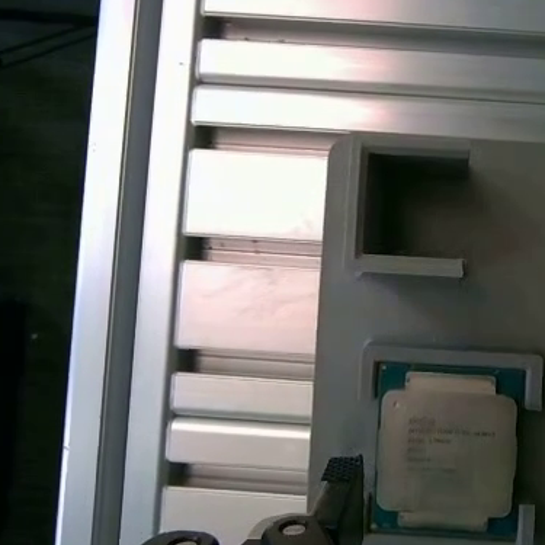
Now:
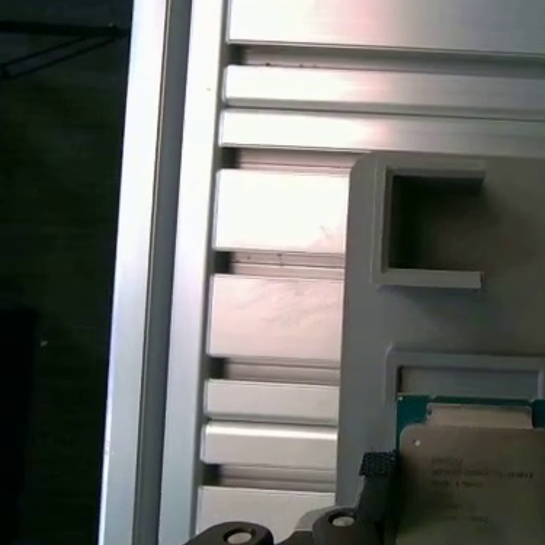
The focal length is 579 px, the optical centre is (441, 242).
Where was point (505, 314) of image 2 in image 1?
[492, 308]
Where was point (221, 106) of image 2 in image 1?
[195, 82]
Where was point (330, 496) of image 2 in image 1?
[300, 498]
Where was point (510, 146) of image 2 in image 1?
[501, 129]
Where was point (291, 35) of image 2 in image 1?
[270, 8]
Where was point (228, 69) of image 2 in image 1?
[203, 42]
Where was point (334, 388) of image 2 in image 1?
[309, 384]
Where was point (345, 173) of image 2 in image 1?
[324, 155]
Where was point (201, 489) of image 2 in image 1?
[166, 489]
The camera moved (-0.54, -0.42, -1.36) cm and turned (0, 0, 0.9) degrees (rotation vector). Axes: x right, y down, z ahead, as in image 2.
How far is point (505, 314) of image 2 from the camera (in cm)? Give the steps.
In image 1: (492, 308)
Lens distortion: small
Corrected for the turn = (492, 308) rotated by (0, 0, -0.9) degrees = (493, 307)
Parallax in x = 493 - 505 = -12 px
Pixels from centre = 493 - 441 = 52 px
Depth = (focal length · move right - pixels from centre · move ahead) / parallax = (579 · (-0.54) - 52 · (-1.36)) / (-12) = (-312.66 - (-70.72)) / (-12) = -241.94 / (-12) = 20.2 cm
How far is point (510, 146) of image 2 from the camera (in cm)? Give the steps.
In image 1: (501, 129)
Lens distortion: small
Corrected for the turn = (501, 129) rotated by (0, 0, -0.9) degrees = (499, 128)
Parallax in y = 128 - 146 = -18 px
Pixels from centre = 128 - 242 = -114 px
Depth = (focal length · move down - pixels from centre · move ahead) / parallax = (579 · (-0.42) - (-114) · (-1.36)) / (-18) = (-243.18 - 155.04) / (-18) = -398.22 / (-18) = 22.1 cm
